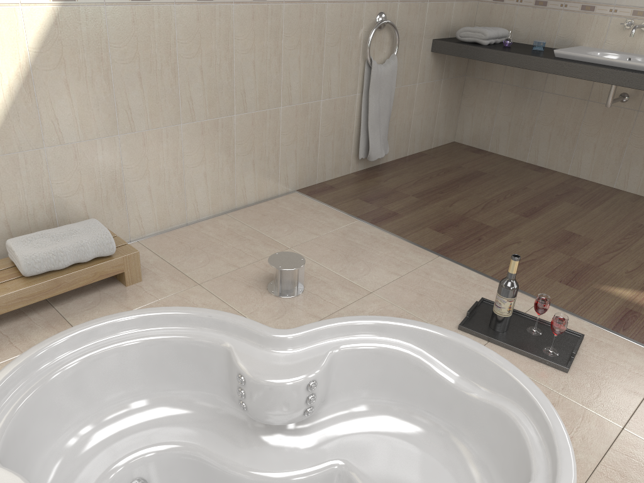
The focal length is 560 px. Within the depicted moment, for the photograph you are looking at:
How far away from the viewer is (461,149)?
4.16 meters

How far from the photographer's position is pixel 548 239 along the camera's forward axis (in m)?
2.85

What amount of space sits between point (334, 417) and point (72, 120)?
1542 millimetres

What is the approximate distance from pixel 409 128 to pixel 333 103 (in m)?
0.84

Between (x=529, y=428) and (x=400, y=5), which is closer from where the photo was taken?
(x=529, y=428)

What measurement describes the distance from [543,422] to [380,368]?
615 mm

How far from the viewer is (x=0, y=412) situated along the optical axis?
1.66 metres

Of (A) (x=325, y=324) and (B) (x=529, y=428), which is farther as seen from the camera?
(A) (x=325, y=324)

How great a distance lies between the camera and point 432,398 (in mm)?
2100

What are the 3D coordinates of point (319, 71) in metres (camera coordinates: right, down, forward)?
(-0.02, -0.93, 3.04)

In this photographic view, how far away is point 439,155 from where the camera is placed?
13.2ft

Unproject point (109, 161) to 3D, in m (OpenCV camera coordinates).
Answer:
(-0.90, -0.34, 2.35)

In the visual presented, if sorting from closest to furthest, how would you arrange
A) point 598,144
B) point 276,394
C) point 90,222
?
1. point 276,394
2. point 90,222
3. point 598,144

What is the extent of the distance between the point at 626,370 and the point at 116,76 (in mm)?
2211

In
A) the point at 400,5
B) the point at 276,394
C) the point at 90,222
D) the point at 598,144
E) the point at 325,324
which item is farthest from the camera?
the point at 598,144

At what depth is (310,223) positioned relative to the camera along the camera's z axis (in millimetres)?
2855

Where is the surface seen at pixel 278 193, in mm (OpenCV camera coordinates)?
(-247, -272, 3151)

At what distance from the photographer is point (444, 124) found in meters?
4.15

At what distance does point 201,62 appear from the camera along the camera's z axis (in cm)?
250

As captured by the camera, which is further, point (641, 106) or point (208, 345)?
point (641, 106)

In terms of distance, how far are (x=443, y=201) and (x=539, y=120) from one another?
3.81 feet

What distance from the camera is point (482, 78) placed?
4.03 m

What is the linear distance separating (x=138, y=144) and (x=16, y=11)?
0.68m
